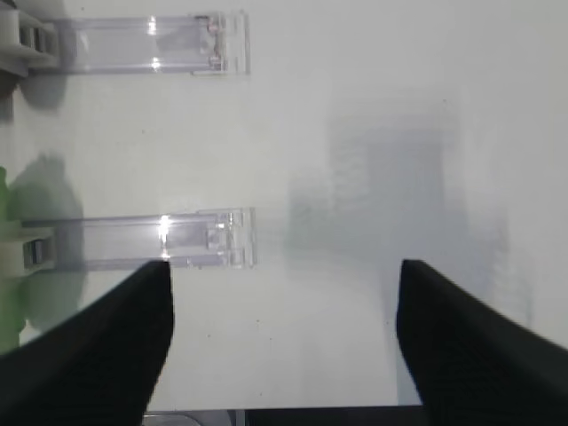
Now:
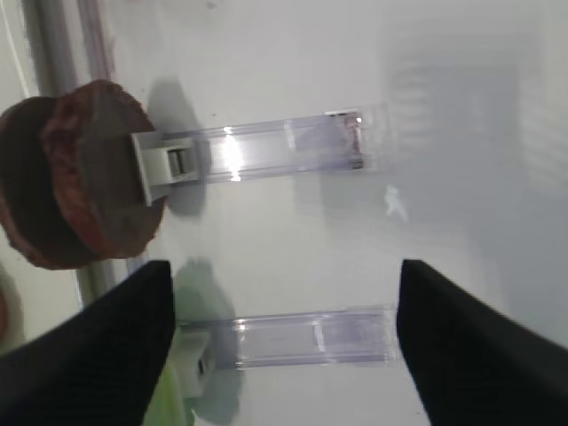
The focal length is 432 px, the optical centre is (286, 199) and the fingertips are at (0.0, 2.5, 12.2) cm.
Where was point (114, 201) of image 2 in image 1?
out of view
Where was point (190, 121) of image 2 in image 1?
[58, 11]
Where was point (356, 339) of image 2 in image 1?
[204, 242]
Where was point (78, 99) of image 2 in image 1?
out of view
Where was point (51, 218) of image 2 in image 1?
out of view
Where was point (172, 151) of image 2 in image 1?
[29, 25]
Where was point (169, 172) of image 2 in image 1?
[17, 35]
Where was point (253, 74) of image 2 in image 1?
out of view
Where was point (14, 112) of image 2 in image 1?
out of view
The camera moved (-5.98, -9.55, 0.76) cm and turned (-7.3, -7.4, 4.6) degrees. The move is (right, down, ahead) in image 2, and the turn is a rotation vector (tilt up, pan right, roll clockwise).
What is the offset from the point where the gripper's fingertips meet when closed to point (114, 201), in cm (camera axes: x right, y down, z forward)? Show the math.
Same point in image 1: out of view, so can't triangulate
Depth by eye ≈ 20.7 cm
Right of the camera = (x − centre x) × depth ÷ focal length = (114 − 286) × 20.7 ÷ 432 = -8.2 cm
Down from the camera = (y − centre y) × depth ÷ focal length = (201 − 199) × 20.7 ÷ 432 = 0.1 cm
From the fingertips = (right, down, depth) − fingertips = (-8.2, 0.1, 20.7) − (0.0, 2.5, 12.2) = (-8.2, -2.4, 8.5) cm
Would the fingertips close on that exact spot? no
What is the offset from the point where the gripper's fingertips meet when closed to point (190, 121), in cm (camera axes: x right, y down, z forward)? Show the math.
Same point in image 1: (58, 11)
Lens distortion: small
Corrected for the turn = (58, 11) rotated by (7.3, 7.4, -4.6) degrees = (98, -27)
Disparity in y = -27 − 121 = -148 px
Pixels from centre = -27 − 199 = -226 px
Depth = (focal length × move down − pixels from centre × move ahead) ÷ disparity = (432 × (-9.55) − (-226) × 0.76) ÷ (-148) = (-4125.6 − (-171.76)) ÷ (-148) = -3953.84 ÷ (-148) = 26.7 cm
Right of the camera = (x − centre x) × depth ÷ focal length = (190 − 286) × 26.7 ÷ 432 = -5.9 cm
Down from the camera = (y − centre y) × depth ÷ focal length = (121 − 199) × 26.7 ÷ 432 = -4.8 cm
From the fingertips = (right, down, depth) − fingertips = (-5.9, -4.8, 26.7) − (0.0, 2.5, 12.2) = (-5.9, -7.3, 14.5) cm
Would the fingertips close on that exact spot? no
